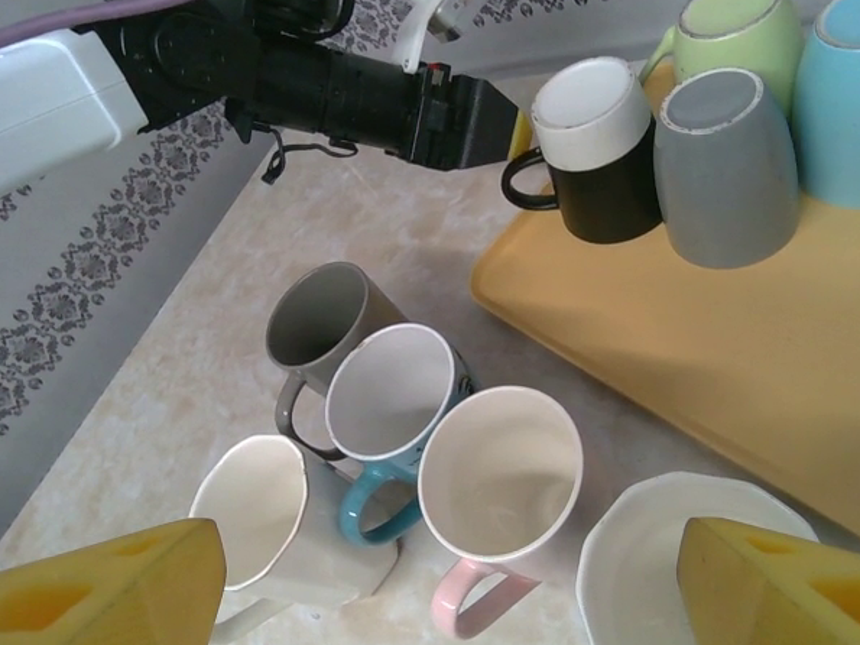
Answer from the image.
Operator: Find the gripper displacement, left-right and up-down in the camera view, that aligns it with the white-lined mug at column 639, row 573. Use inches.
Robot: Move 2.8 inches to the right and 4.0 inches down.
